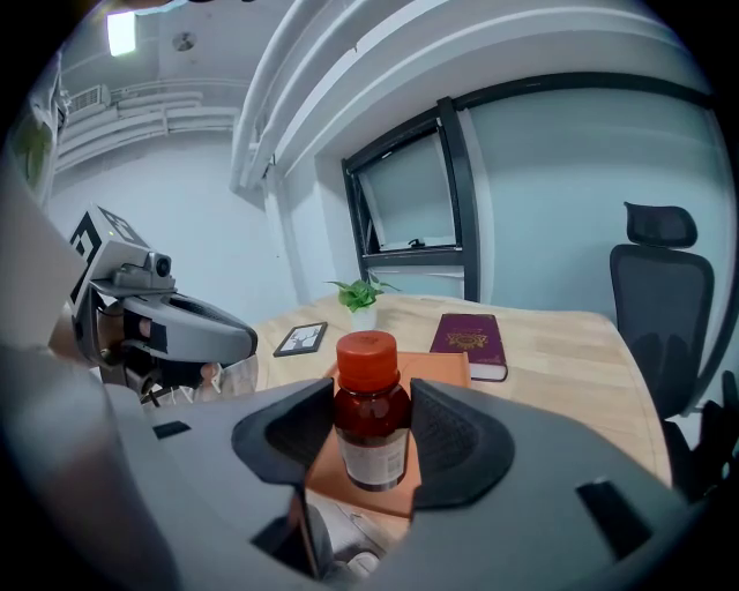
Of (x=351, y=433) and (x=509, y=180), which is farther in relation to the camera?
(x=509, y=180)

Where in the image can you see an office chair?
(662, 301)

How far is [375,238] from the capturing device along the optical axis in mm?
1525

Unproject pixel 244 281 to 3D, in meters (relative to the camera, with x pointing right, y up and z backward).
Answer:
(-1.453, 0.158, -1.735)

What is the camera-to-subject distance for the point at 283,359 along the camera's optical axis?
503mm

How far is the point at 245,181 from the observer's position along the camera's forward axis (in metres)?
1.516

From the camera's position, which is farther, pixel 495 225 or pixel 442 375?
pixel 495 225

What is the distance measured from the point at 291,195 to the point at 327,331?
1.648m

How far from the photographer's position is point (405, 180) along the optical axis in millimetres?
1140

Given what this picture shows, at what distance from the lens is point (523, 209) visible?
656 mm

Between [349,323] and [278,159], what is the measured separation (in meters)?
1.786

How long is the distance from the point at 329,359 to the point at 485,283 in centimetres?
94.2

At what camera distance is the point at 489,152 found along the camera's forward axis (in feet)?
2.179

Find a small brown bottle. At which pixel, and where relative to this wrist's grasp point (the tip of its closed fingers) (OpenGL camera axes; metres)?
(372,425), offset (0.007, -0.014, 0.029)

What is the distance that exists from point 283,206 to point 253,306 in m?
1.191

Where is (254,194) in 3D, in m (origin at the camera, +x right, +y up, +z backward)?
(-1.387, 1.193, -1.677)

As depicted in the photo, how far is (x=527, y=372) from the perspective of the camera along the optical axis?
0.277 metres

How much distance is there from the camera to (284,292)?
186.6 centimetres

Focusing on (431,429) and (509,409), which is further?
(431,429)
